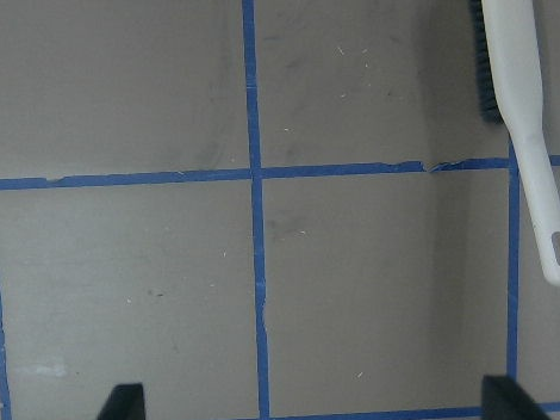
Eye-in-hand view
- Work out how much the end effector should move sideways and vertically to point at the brush.
- right by 18.7 cm, up by 10.5 cm
- what is distance of the brush to the camera
- 44.9 cm
